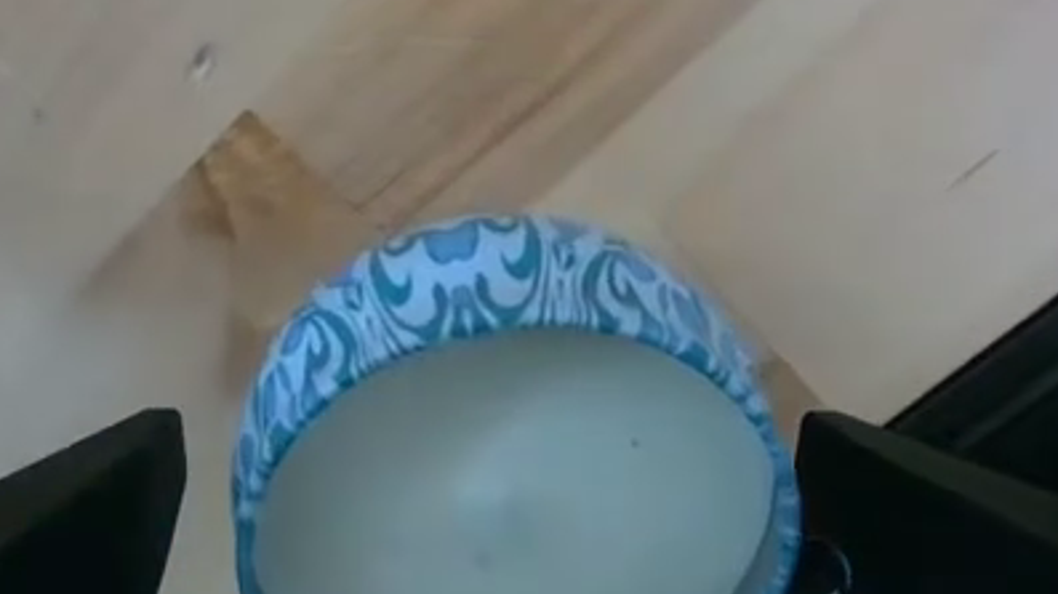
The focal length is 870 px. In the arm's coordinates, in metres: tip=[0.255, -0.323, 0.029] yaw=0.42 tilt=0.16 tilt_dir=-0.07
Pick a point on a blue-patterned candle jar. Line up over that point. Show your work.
Blue-patterned candle jar: at (521, 504)
Where the gripper would land: (497, 445)
Gap right in the image ≈ -0.001 m
Gap up in the image ≈ 0.001 m
Image right, in the arm's axes = (cos(yaw), sin(yaw)) = (cos(0.42), sin(0.42)) = (0.913, 0.408)
Image up, in the arm's axes = (-sin(yaw), cos(yaw)) = (-0.408, 0.913)
Move = gap right × image right + gap up × image up = -0.001 × (0.913, 0.408) + 0.001 × (-0.408, 0.913) = (-0.001, 0.001) m
New position = tip + move = (0.255, -0.323) + (-0.001, 0.001) = (0.254, -0.322) m
Length of the move = √((-0.001)² + 0.001²) = 0.001 m
Already lined up (within 0.02 m)? 0.001 < 0.02, so yes
